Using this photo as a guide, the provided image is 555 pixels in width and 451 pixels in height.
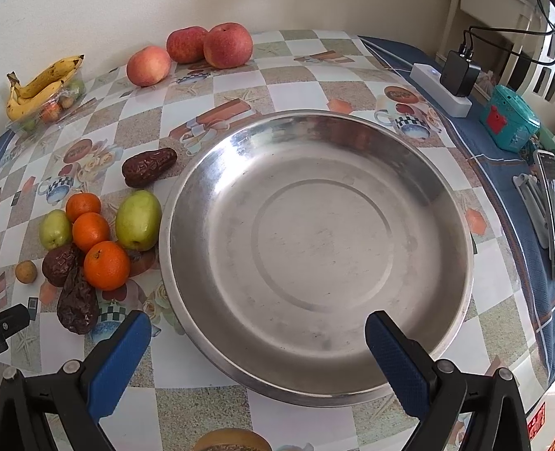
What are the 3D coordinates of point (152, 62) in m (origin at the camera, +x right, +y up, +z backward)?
(-0.179, 0.250, -0.286)

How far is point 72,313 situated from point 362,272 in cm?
22.2

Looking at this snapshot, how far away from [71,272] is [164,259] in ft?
0.326

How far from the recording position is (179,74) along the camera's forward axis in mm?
335

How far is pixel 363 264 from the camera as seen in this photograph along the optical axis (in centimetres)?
18.5

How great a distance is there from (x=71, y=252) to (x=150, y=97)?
0.242m

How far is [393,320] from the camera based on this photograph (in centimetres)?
16.1

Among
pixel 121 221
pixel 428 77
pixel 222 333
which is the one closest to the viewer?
pixel 222 333

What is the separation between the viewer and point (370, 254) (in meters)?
0.188

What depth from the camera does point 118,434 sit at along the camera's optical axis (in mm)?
111

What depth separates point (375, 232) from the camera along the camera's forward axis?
0.647 feet

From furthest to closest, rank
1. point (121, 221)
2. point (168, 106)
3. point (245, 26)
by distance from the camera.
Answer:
point (245, 26)
point (168, 106)
point (121, 221)

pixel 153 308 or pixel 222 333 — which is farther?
pixel 153 308

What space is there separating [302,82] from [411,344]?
0.310 metres

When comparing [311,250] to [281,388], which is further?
[311,250]

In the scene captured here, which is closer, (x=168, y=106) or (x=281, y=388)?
(x=281, y=388)

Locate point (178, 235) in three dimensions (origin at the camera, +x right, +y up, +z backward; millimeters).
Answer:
(-69, -7, -167)

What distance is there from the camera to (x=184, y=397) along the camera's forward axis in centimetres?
13.4

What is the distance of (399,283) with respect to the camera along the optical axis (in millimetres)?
176

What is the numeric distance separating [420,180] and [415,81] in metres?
0.273

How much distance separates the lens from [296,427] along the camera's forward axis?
0.409ft

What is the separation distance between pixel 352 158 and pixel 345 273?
0.370 ft

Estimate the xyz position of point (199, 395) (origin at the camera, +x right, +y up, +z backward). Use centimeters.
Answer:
(-5.0, -11.4, -13.6)
